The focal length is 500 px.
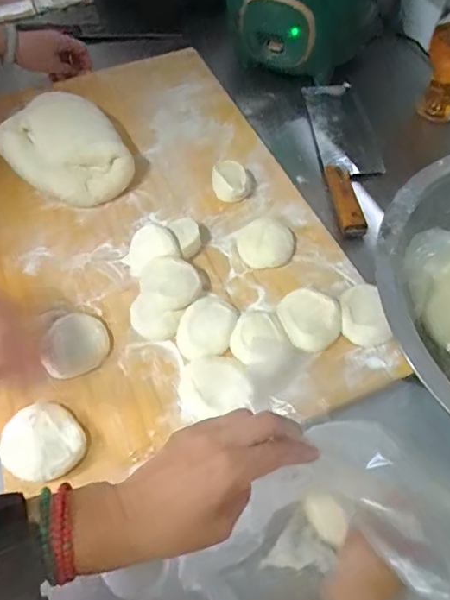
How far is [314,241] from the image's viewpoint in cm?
60.5

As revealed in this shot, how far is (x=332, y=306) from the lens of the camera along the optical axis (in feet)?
1.74

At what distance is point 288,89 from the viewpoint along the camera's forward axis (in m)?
0.79

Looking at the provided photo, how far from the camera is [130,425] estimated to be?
48.3 centimetres

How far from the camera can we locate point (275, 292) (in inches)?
22.15

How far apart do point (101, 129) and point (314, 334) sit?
0.38 m

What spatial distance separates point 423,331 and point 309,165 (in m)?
0.33

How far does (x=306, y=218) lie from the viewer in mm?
630

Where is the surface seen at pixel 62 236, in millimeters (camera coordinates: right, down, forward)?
(-205, -81, 637)

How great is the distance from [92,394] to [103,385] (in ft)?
0.04

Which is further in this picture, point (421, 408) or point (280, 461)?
point (421, 408)

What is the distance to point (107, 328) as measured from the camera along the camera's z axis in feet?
1.78

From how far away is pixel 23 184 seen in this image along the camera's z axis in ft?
2.27

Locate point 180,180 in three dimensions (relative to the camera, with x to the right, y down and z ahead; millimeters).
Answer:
(-61, -163, 681)

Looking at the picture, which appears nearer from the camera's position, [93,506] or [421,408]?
[93,506]

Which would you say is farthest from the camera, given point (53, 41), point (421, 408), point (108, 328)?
point (53, 41)

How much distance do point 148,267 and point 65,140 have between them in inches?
9.09

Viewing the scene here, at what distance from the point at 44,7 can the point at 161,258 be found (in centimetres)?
76.4

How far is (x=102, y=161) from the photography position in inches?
25.17

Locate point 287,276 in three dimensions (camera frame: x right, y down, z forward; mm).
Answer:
(72, -27, 574)

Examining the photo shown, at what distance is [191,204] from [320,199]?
0.569 ft

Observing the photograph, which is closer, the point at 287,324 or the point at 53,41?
the point at 287,324

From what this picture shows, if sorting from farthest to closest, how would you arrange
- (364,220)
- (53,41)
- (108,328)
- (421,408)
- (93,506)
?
(53,41)
(364,220)
(108,328)
(421,408)
(93,506)
